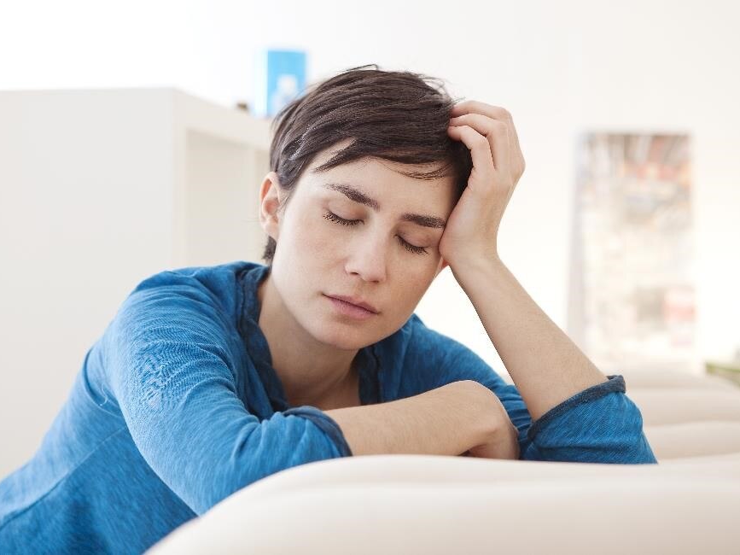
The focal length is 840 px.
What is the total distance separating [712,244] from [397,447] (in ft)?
13.4

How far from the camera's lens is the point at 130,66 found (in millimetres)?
4461

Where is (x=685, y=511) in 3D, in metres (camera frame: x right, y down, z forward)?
(0.19, 0.14, 0.51)

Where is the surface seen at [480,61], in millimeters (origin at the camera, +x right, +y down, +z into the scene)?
(596, -1162, 4500)

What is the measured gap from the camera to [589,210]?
448 centimetres

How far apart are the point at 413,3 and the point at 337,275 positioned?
370 centimetres

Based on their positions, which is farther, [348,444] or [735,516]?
[348,444]

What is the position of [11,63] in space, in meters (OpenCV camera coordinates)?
(-1.87, -1.12, 4.37)

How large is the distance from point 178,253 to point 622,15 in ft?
11.2

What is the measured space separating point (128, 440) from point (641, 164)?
12.7ft

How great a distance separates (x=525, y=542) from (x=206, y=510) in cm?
37

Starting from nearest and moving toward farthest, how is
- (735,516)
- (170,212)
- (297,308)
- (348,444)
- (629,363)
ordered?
(735,516)
(348,444)
(297,308)
(170,212)
(629,363)

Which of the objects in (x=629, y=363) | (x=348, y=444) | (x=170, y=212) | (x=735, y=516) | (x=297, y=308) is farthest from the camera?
(x=629, y=363)

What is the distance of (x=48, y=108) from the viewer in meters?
1.92

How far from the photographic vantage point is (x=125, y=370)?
3.00ft

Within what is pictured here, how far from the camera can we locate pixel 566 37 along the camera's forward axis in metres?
4.49

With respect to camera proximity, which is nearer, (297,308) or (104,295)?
(297,308)

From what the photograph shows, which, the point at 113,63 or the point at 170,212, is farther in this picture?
the point at 113,63

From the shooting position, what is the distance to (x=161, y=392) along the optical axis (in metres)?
0.84

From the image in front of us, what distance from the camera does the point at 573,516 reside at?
0.50 meters

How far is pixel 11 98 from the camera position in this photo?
193 centimetres

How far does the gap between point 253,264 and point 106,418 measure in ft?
1.15

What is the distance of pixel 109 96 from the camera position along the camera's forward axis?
190cm
